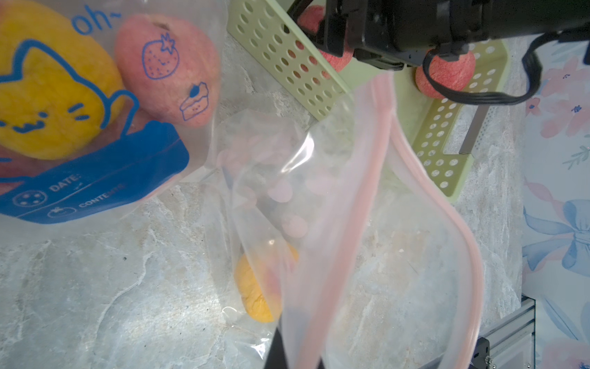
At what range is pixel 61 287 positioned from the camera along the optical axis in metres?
0.177

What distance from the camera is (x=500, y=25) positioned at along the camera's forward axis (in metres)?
0.122

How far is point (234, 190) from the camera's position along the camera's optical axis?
0.229 meters

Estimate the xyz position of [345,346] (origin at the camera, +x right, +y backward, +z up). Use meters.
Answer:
(0.065, -0.295, -0.193)

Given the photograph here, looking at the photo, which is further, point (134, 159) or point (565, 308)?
point (565, 308)

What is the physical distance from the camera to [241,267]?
0.735ft

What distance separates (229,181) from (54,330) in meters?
0.168

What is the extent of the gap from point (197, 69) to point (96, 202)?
0.096 metres

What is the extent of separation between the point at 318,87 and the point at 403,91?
0.179 m

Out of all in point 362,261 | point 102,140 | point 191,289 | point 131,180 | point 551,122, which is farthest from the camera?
point 551,122

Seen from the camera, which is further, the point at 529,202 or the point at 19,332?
the point at 529,202

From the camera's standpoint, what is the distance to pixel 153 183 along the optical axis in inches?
6.09

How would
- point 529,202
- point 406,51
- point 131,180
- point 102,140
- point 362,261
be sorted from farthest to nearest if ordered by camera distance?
point 529,202
point 362,261
point 406,51
point 131,180
point 102,140

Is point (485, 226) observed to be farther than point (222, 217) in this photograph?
Yes

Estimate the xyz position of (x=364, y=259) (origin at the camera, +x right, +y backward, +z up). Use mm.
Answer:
(90, -305, -92)

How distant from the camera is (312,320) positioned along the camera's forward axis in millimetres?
72

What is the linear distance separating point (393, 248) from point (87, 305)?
336mm

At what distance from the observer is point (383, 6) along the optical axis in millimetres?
147

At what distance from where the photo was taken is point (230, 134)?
22.6cm

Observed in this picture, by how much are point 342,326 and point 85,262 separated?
274 mm

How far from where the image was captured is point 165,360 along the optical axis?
0.209m

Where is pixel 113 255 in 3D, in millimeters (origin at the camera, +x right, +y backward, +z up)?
(-148, -190, -54)

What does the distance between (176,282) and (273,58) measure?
0.694ft
